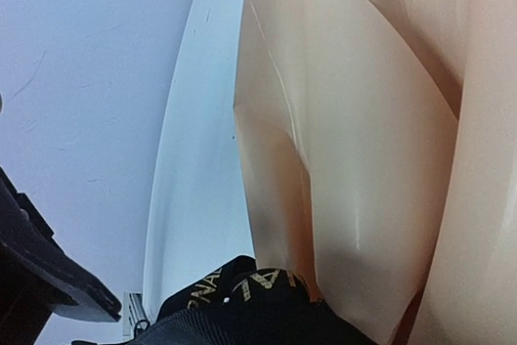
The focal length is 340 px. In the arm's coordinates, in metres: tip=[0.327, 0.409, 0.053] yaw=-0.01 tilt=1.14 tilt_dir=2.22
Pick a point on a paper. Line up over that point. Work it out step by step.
Paper: at (370, 153)
Going straight down, the gripper lands at: (313, 312)
Error right in the picture ≈ 0.031 m
Error up in the picture ≈ 0.042 m
Picture right, in the arm's axes = (cos(yaw), sin(yaw)) = (cos(-0.01), sin(-0.01)) = (1.000, -0.010)
Picture up, in the arm's axes = (-sin(yaw), cos(yaw)) = (0.010, 1.000)
Move = error right · picture right + error up · picture up = 0.031 · (1.000, -0.010) + 0.042 · (0.010, 1.000) = (0.031, 0.042) m
Target = tip + move = (0.327, 0.409) + (0.031, 0.042) = (0.358, 0.451) m
Length of the move = √(0.031² + 0.042²) = 0.052 m
Already lined up (within 0.02 m)? 0.052 ≥ 0.02, so no
